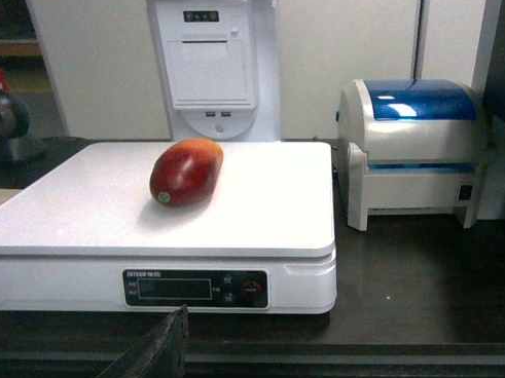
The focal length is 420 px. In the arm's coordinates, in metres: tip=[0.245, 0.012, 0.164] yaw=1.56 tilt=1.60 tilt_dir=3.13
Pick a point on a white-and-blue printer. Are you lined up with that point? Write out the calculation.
White-and-blue printer: pixel (415, 147)
Going straight down, the gripper lands: below the picture
Error right in the picture ≈ 0.105 m
Error up in the picture ≈ 0.409 m
Picture right, in the arm's axes = (cos(yaw), sin(yaw)) = (cos(1.56), sin(1.56)) = (0.011, 1.000)
Picture up, in the arm's axes = (-sin(yaw), cos(yaw)) = (-1.000, 0.011)
Move = error right * picture right + error up * picture up = 0.105 * (0.011, 1.000) + 0.409 * (-1.000, 0.011) = (-0.408, 0.109) m
Goal = tip + move = (0.245, 0.012) + (-0.408, 0.109) = (-0.163, 0.121) m
Distance to move = sqrt((-0.408)^2 + 0.109^2) = 0.422 m
Lined up (within 0.02 m)? 0.422 >= 0.02, so no
